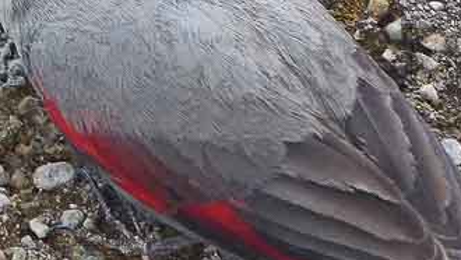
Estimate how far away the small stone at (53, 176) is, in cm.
348.8
